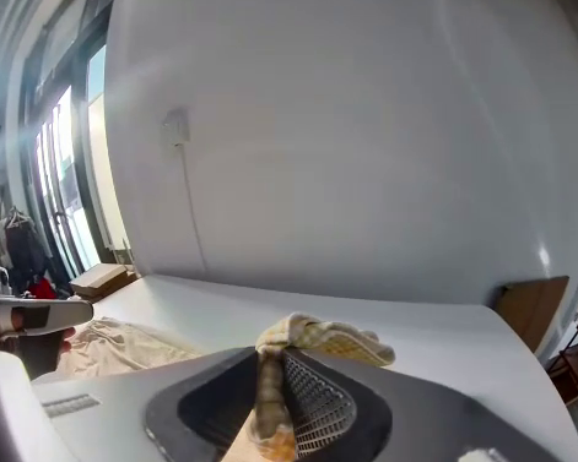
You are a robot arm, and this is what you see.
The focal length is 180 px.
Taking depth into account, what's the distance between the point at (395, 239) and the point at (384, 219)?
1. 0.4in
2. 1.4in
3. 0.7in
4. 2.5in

4. 2.5in

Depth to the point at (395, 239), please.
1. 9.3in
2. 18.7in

2. 18.7in

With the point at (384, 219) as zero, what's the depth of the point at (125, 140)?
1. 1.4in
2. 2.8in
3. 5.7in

2. 2.8in

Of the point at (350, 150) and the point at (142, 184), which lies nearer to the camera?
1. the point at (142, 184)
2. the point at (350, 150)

2. the point at (350, 150)

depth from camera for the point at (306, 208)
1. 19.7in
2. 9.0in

1. 19.7in

